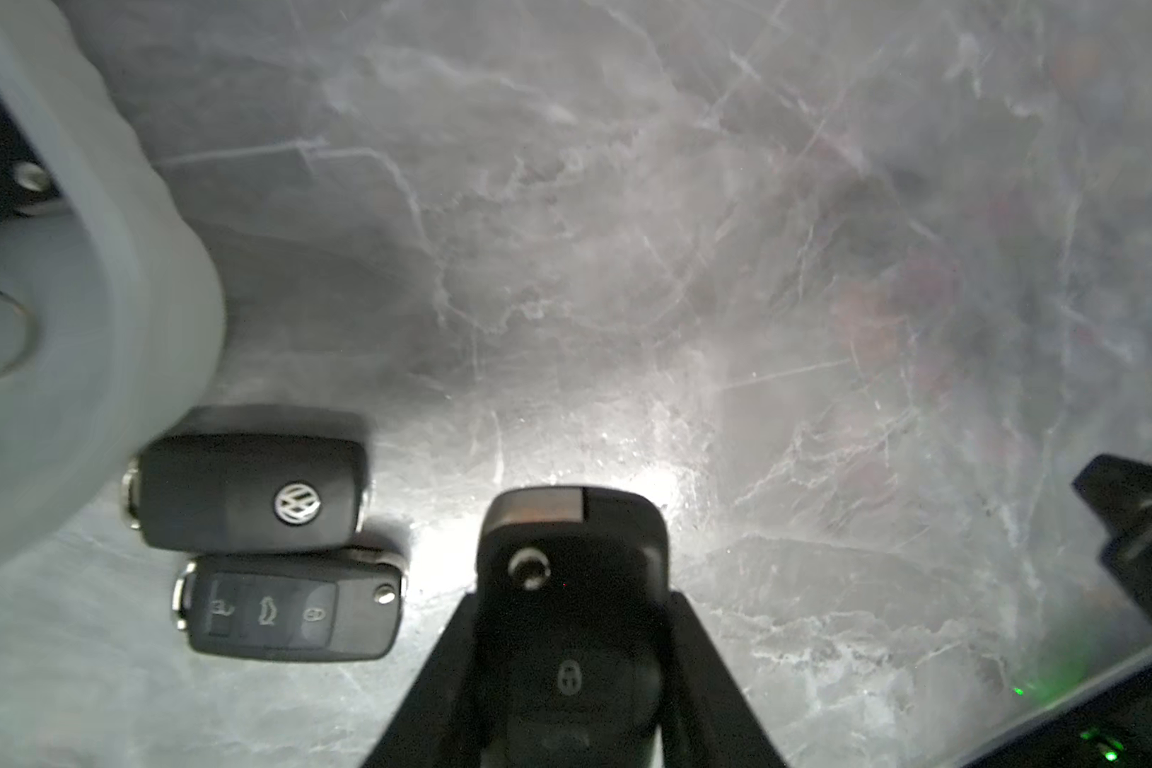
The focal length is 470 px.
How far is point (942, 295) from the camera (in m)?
0.218
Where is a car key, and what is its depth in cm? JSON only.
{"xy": [255, 607], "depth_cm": 14.7}
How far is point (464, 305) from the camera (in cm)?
16.9
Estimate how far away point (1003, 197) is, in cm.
22.4
